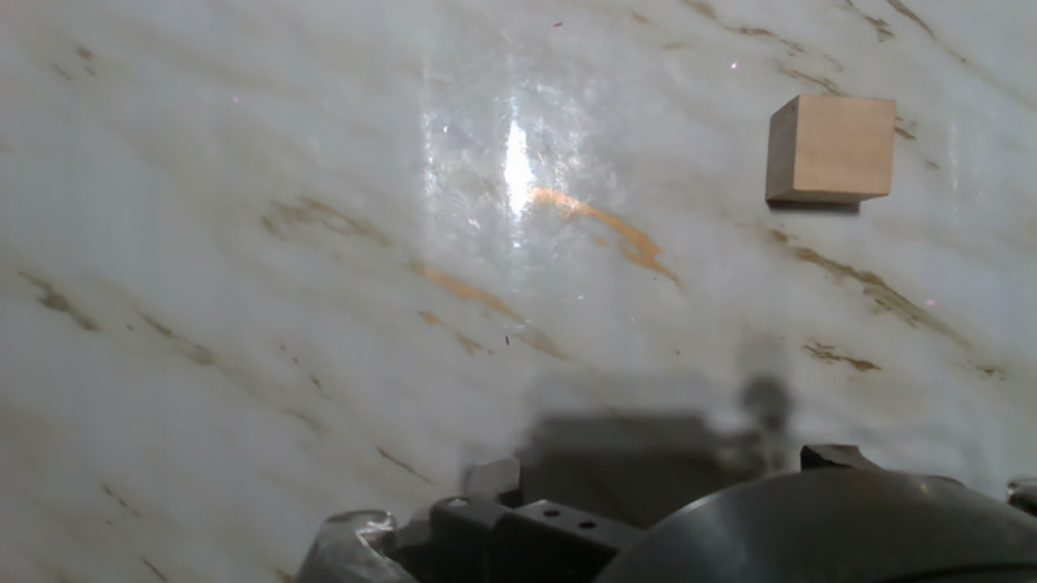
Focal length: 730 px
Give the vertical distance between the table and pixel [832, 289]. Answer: 0.000 metres
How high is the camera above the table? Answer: 0.426 metres
